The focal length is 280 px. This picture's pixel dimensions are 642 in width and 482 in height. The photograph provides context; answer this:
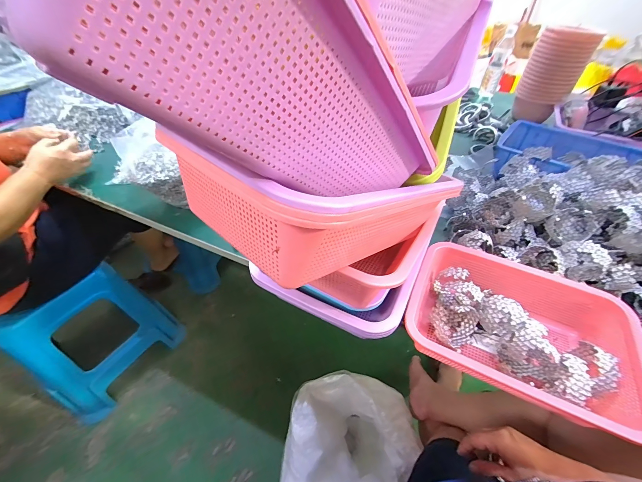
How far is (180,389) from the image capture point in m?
1.012

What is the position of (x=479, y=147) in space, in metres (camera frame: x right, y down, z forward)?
(0.452, -0.266, 0.806)

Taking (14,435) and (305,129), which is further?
(14,435)

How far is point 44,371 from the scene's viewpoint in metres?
0.776

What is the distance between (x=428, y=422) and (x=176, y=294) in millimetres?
1154

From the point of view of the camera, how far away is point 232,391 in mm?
1018

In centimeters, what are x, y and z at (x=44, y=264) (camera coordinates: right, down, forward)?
(-67.2, 5.7, 68.6)

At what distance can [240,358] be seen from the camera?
1.112 meters

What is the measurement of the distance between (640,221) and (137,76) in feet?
2.005

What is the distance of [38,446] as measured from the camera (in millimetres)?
897

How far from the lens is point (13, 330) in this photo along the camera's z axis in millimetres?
701

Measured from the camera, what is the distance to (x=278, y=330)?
116.3 centimetres

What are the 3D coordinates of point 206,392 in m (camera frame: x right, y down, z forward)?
(-0.410, 0.543, 1.014)

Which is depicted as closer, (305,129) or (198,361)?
(305,129)

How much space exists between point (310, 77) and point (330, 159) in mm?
55

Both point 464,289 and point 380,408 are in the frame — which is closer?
point 464,289

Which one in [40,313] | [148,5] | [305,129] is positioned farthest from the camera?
[40,313]

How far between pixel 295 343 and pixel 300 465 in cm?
50.6

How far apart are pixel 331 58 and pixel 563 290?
46.8 cm

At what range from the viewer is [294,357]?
1.105 meters

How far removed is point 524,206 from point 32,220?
1.086m

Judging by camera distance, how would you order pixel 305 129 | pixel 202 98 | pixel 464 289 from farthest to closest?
1. pixel 464 289
2. pixel 305 129
3. pixel 202 98

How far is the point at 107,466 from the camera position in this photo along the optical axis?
0.859 meters
